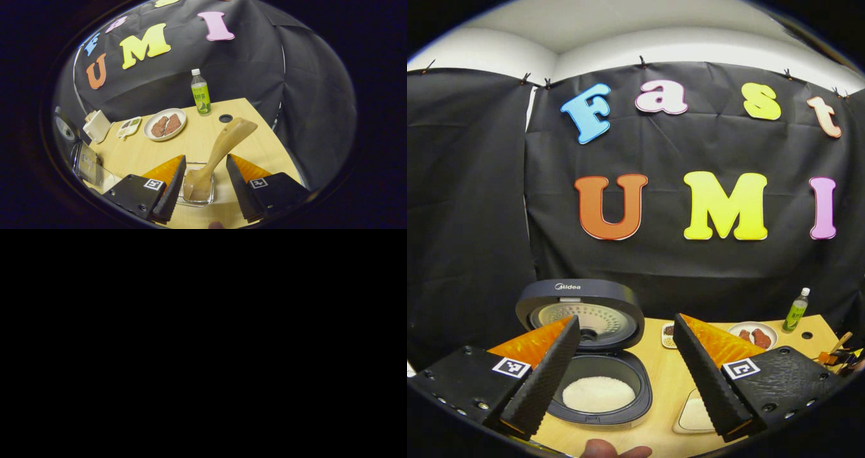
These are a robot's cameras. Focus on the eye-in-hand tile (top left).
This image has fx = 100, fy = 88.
[request] Tell me if the green drink bottle seen at column 200, row 94 is wider than 8 cm. Answer yes or no.
[reply] no
[request] Checking: how far is the green drink bottle seen at column 200, row 94 from my camera right now?
[reply] roughly 36.6 cm
[request] What's the camera's distance to the wooden spoon seen at column 222, row 143?
[reply] roughly 11.2 cm
[request] How long would a straight line from the wooden table seen at column 203, row 133 to the small seasoning dish seen at column 129, row 126 be?
[reply] roughly 43.9 cm
